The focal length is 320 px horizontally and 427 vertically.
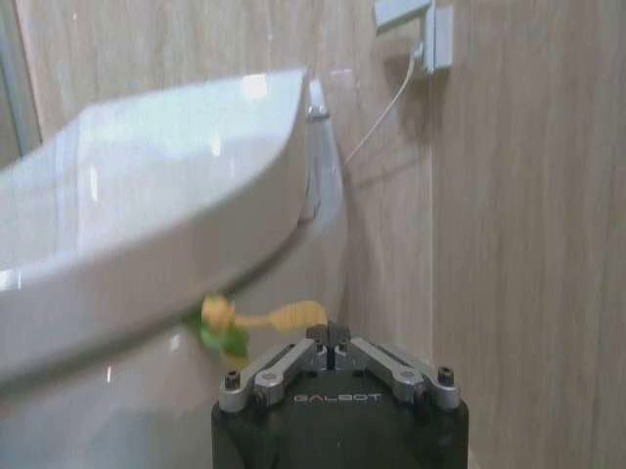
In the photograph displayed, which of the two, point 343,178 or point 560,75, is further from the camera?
point 343,178

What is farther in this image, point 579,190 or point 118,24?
point 118,24

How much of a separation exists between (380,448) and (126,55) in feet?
3.24

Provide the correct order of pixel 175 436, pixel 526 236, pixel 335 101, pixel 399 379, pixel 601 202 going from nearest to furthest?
1. pixel 399 379
2. pixel 175 436
3. pixel 601 202
4. pixel 526 236
5. pixel 335 101

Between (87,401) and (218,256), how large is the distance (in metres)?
0.10

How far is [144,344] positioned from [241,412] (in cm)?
10.4

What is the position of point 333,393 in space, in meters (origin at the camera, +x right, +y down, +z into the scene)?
(0.007, 0.050, 0.134)

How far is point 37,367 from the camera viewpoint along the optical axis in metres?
0.16

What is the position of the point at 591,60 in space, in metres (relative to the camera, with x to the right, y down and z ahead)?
(0.275, -0.132, 0.314)

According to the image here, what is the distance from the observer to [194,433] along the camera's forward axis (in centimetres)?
21.0

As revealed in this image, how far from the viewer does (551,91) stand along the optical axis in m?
0.37

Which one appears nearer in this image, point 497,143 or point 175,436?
point 175,436

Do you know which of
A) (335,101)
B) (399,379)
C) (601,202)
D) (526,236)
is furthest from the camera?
(335,101)

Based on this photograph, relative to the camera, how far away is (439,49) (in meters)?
0.66

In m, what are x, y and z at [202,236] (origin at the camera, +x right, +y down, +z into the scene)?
(-0.077, 0.000, 0.218)

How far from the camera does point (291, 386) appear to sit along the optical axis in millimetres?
138

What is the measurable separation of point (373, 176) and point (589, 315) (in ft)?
1.82

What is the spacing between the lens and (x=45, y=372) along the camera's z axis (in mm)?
161

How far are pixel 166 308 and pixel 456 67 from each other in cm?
64.8

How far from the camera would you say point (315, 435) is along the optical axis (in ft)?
0.36

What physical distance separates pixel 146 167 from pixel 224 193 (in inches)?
5.11

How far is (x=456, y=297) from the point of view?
0.69 m

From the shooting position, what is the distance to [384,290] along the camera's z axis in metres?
0.86
